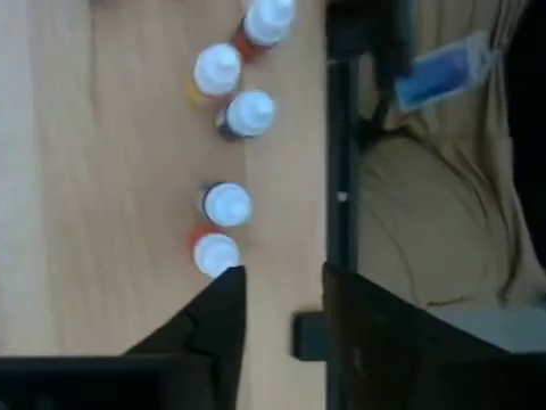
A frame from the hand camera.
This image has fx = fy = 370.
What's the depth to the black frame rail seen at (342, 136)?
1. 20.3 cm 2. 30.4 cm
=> 1
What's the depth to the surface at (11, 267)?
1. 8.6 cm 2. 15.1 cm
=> 2
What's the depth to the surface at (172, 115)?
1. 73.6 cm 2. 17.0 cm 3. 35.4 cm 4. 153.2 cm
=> 2
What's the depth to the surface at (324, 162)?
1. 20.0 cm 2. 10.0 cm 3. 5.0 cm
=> 1
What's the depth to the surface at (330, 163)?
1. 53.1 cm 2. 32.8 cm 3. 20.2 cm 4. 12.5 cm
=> 3
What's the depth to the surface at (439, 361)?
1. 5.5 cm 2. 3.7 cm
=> 1
